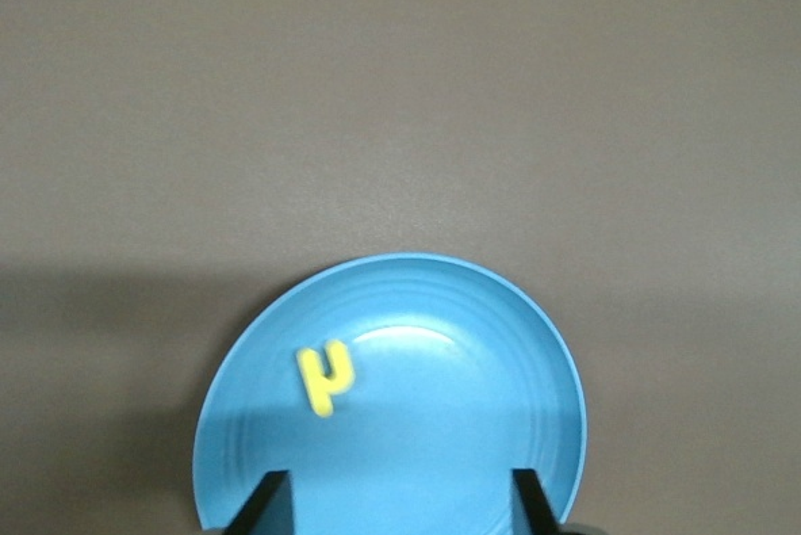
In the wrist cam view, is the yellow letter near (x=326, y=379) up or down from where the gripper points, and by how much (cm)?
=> up 0.8
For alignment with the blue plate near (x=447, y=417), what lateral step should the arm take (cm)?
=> right 1.8
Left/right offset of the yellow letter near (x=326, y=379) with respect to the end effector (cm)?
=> left 4.2
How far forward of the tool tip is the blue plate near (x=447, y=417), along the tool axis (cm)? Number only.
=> 12.0
